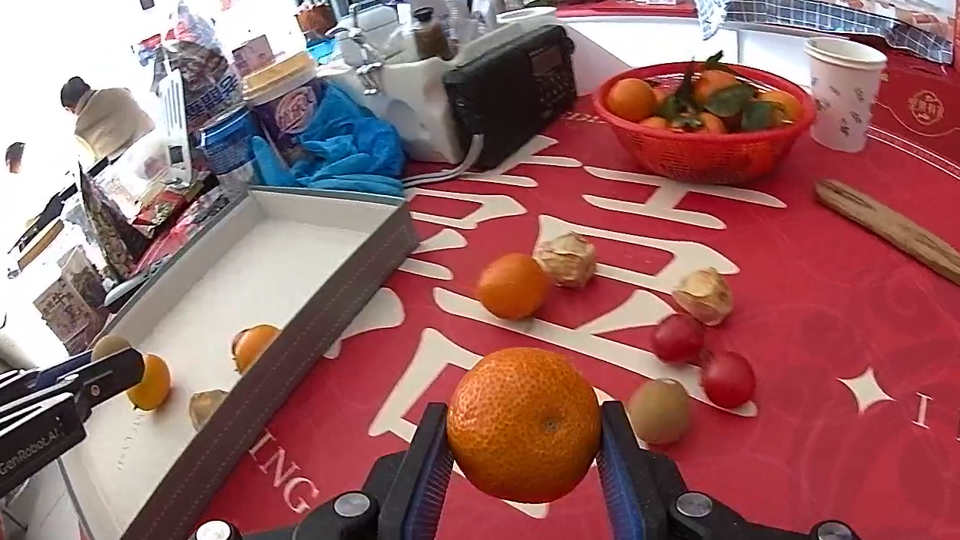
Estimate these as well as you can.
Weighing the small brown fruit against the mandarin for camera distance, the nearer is the mandarin.
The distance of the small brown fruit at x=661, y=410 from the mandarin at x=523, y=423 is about 8.9 cm.
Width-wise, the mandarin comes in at 3.5 cm.
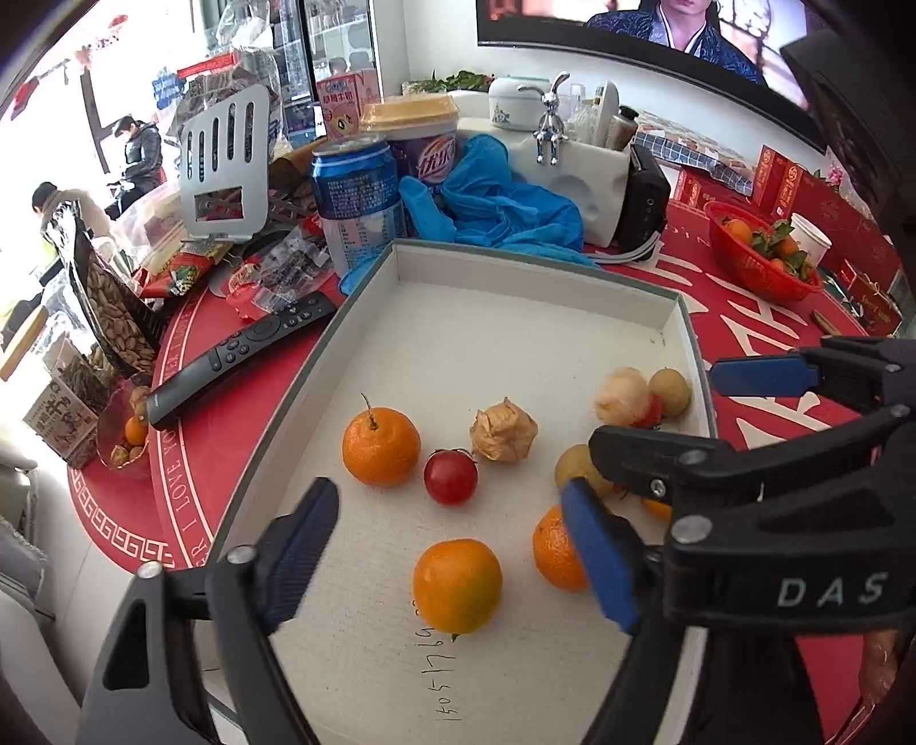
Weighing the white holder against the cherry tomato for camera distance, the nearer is the cherry tomato.
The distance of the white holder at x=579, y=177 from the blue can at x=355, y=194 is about 18.2 cm.
